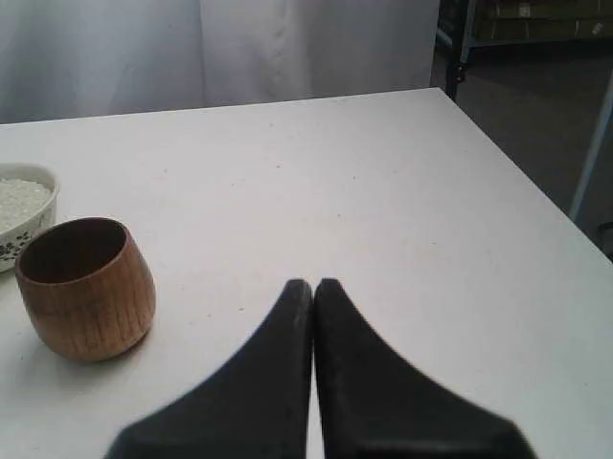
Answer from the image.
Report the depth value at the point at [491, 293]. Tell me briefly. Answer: About 35.8 cm from the camera.
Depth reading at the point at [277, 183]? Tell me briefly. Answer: Close to 49.7 cm.
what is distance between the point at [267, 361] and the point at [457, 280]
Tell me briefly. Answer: About 31.7 cm, straight-line.
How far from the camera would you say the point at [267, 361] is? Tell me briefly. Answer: Depth: 8.1 cm.
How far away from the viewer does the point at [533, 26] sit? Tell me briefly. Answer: Somewhere near 292.5 cm.
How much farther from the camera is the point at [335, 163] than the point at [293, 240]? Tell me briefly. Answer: Depth difference is 10.9 cm.
